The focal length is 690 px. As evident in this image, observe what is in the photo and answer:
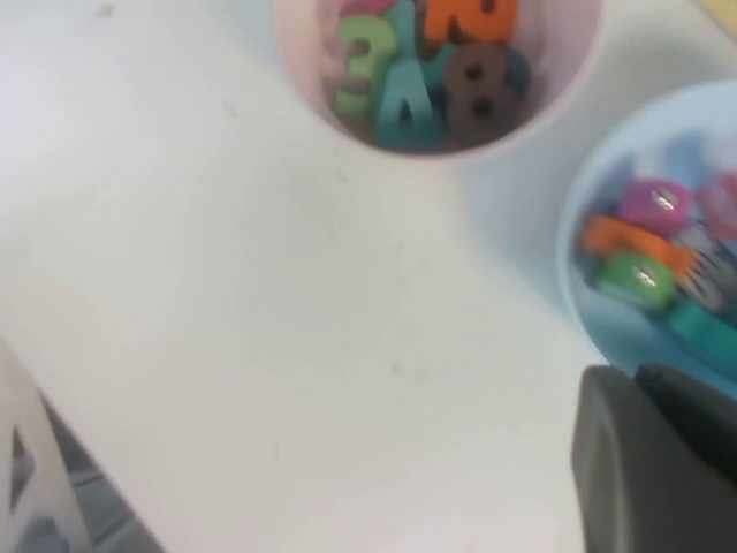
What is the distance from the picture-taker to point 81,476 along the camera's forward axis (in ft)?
0.978

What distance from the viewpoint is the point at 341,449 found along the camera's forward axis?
0.288 metres

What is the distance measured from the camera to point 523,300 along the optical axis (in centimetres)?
28.6

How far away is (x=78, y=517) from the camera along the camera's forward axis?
29.3 cm

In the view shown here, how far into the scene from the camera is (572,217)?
24.0cm

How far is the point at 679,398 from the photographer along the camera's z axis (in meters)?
0.100

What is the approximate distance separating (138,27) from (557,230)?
0.205 metres

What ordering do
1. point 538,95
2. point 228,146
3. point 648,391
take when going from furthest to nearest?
point 228,146
point 538,95
point 648,391

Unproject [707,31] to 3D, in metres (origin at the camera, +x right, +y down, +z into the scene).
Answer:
(0.142, -0.104, 0.287)

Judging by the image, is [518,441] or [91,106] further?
[91,106]

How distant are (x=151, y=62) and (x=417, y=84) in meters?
0.125

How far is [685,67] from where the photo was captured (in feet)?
0.940

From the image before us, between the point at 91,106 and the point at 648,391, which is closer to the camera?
the point at 648,391

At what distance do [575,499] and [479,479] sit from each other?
3.7cm

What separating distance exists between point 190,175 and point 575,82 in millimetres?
164

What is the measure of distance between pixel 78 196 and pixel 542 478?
23.2 cm

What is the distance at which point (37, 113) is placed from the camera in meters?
0.318

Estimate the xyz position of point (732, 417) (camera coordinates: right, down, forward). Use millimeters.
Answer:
(50, 18, 93)

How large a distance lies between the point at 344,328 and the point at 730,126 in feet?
0.544

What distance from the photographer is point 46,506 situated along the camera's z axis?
0.295 m

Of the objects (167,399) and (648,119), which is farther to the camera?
(167,399)

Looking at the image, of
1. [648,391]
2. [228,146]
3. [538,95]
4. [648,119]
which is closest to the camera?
[648,391]

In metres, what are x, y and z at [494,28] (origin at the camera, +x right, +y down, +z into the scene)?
(0.053, -0.102, 0.278)
